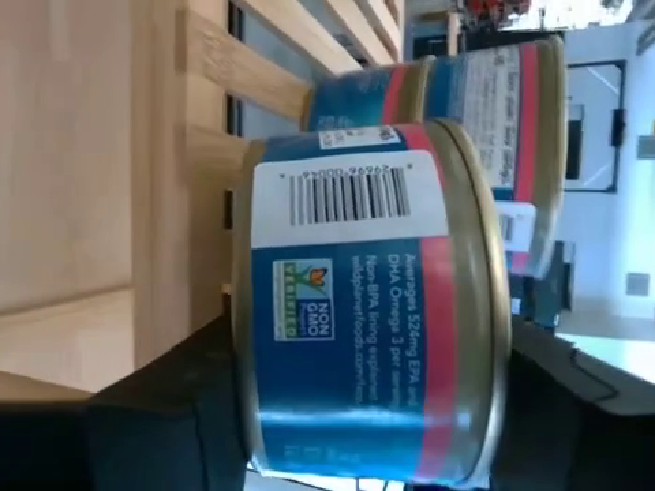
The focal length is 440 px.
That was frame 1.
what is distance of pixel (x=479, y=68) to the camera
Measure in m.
0.187
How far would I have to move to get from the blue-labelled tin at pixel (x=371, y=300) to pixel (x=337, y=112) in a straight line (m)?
0.119
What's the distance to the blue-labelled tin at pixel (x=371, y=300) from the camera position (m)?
0.077
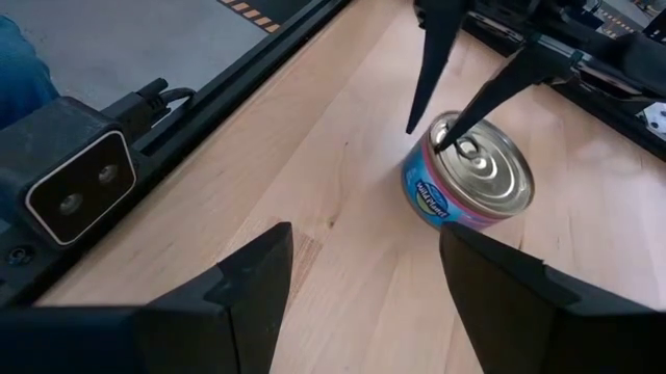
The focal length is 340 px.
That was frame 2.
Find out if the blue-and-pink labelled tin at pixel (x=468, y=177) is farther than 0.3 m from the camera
nope
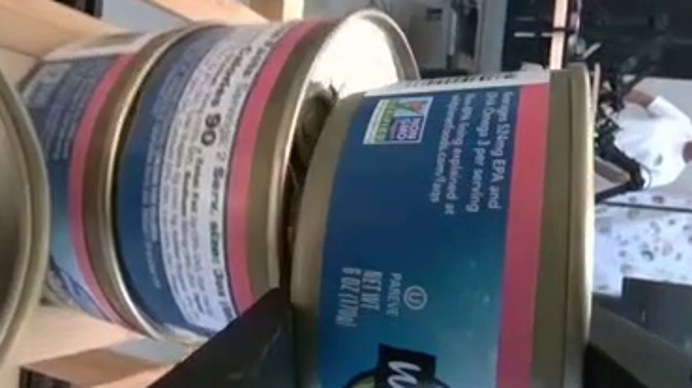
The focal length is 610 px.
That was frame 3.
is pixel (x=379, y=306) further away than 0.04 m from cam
yep
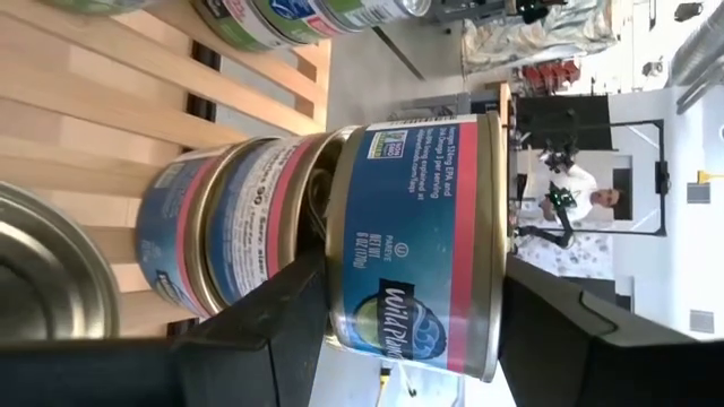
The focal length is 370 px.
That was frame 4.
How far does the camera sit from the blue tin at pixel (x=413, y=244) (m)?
0.091
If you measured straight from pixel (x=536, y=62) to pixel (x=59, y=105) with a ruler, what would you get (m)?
4.376
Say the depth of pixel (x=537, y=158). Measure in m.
3.004
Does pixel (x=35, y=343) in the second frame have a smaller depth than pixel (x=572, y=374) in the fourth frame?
yep
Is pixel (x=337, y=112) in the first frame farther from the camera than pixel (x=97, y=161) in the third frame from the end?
yep
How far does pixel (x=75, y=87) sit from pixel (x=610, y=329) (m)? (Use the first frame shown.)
4.243
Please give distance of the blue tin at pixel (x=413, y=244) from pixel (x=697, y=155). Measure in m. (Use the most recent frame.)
4.283
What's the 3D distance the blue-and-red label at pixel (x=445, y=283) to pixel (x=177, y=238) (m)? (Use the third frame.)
0.055
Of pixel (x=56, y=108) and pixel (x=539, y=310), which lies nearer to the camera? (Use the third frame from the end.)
pixel (x=539, y=310)
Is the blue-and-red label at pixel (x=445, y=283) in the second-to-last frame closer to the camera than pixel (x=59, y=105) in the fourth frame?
yep
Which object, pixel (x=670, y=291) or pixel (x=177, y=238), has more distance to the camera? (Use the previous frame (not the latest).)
pixel (x=670, y=291)
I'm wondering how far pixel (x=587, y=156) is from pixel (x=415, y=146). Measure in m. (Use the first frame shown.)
3.968
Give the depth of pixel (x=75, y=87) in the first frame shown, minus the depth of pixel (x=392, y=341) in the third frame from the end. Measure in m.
0.080
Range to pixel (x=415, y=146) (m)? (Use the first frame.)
0.091
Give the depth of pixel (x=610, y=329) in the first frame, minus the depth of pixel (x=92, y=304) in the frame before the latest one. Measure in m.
3.507
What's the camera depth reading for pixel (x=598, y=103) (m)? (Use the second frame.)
0.437
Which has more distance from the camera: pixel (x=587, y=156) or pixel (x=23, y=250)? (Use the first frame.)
pixel (x=587, y=156)
